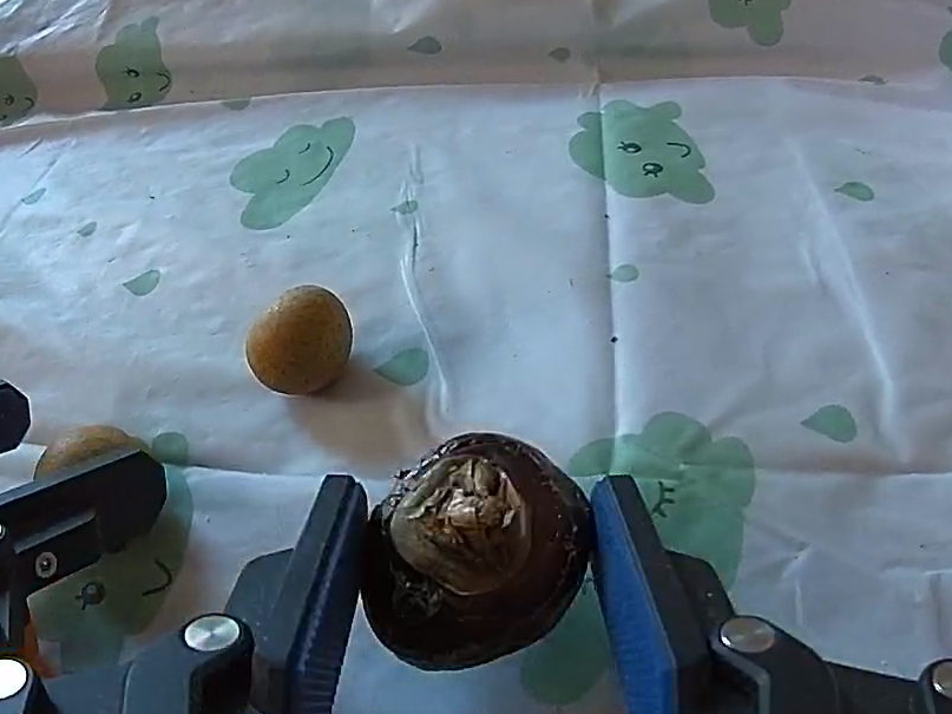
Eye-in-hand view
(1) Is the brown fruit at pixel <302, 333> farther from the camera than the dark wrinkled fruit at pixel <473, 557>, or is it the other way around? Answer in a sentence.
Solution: Of the brown fruit at pixel <302, 333> and the dark wrinkled fruit at pixel <473, 557>, the one with the larger depth is the brown fruit.
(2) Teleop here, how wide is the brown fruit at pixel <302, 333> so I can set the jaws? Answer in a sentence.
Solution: To fit around the brown fruit at pixel <302, 333>, the fingers should spread 2.8 cm.
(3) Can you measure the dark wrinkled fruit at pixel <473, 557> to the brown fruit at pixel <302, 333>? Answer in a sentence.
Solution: The estimated distance from the brown fruit at pixel <302, 333> to the dark wrinkled fruit at pixel <473, 557> is 8.3 cm.
